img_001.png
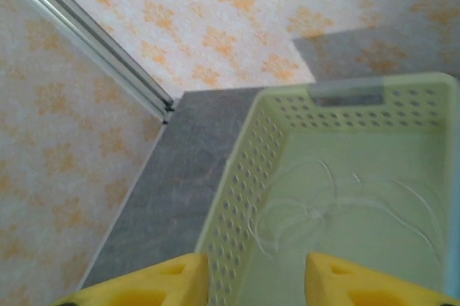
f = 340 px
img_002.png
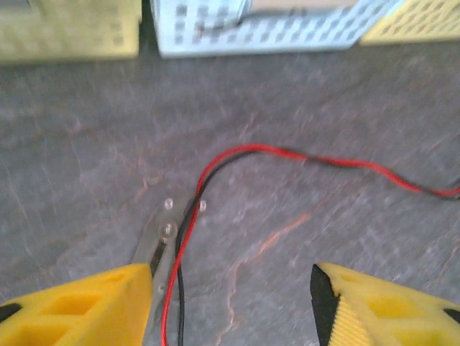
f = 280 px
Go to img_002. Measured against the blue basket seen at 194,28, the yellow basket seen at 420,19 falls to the right in the image.
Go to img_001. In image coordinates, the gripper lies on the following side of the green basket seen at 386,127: left.
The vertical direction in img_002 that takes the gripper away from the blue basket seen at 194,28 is down.
